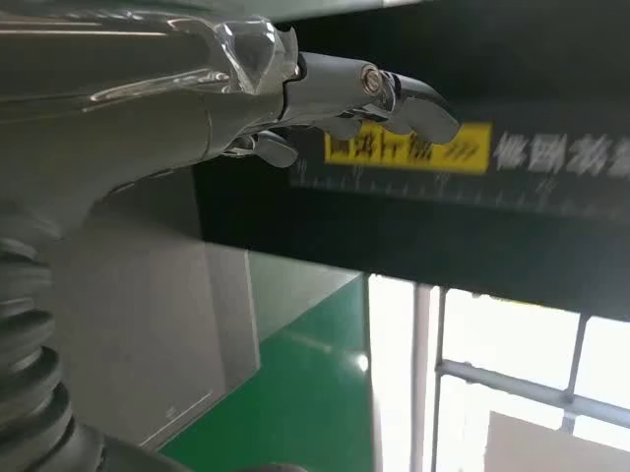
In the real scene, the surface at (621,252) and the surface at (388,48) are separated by 5.1 in, point to point.
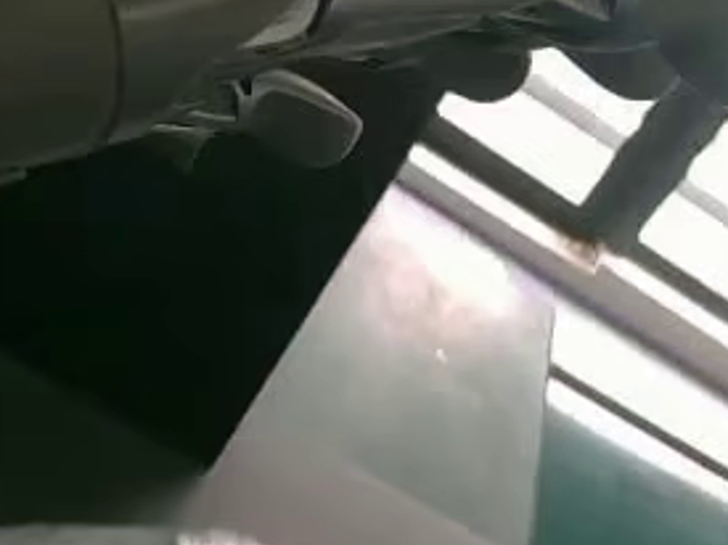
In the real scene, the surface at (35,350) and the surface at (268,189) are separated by 3.6 in, point to point.
